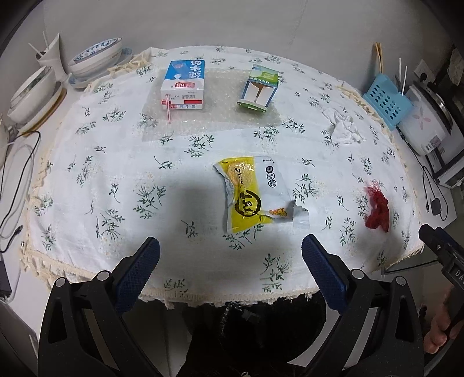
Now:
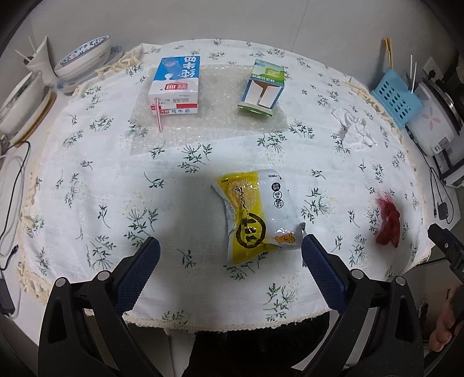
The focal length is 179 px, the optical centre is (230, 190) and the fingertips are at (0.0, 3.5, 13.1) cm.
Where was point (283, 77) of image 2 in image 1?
[277, 80]
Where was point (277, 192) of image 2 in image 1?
[270, 174]
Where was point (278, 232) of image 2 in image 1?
[272, 207]
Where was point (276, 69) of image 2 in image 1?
[271, 73]
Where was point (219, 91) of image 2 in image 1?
[221, 91]
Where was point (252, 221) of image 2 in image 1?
[248, 196]
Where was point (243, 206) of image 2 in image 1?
[241, 182]
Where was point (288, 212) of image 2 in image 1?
[281, 191]
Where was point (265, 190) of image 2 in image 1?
[260, 172]
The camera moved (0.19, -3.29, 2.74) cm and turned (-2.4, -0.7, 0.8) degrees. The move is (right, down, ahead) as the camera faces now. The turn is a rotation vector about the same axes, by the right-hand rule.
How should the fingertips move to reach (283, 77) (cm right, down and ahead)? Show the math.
In image 1: (277, 80)
Lens distortion: too large to triangulate
Depth ≈ 21.6 cm
Right of the camera ≈ 7.8 cm
Down from the camera ≈ -16.6 cm
From the fingertips = (right, down, depth) - fingertips = (7.8, -16.6, 21.6) - (0.0, 3.5, 13.1) = (7.8, -20.1, 8.5) cm
Between the fingers? no
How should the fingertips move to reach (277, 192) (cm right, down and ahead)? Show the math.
In image 1: (270, 174)
Lens distortion: small
Without the rotation = (270, 174) rotated by (2.4, 0.7, -0.8) degrees = (272, 166)
Disparity in y = 166 - 192 = -26 px
Pixels from centre = 166 - 190 = -24 px
Depth = (focal length * move down - pixels from centre * move ahead) / disparity = (179 * (-3.29) - (-24) * 2.74) / (-26) = (-588.91 - (-65.76)) / (-26) = -523.15 / (-26) = 20.1 cm
Right of the camera = (x - centre x) * depth / focal length = (277 - 230) * 20.1 / 179 = 5.3 cm
Down from the camera = (y - centre y) * depth / focal length = (192 - 190) * 20.1 / 179 = 0.2 cm
From the fingertips = (right, down, depth) - fingertips = (5.3, 0.2, 20.1) - (0.0, 3.5, 13.1) = (5.3, -3.3, 7.0) cm
Between the fingers? no
